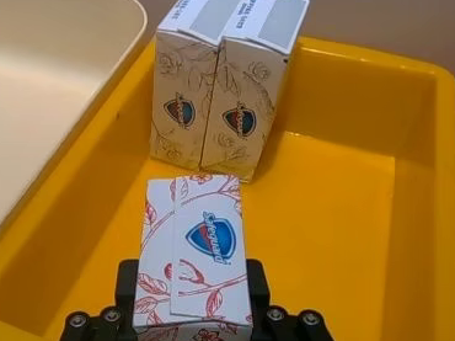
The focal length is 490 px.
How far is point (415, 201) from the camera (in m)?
0.249
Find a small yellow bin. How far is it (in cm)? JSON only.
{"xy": [351, 201], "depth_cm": 30.2}
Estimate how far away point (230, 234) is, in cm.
15.7
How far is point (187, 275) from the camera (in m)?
0.150
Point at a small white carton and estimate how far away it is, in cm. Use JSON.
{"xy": [192, 309], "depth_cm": 14.4}
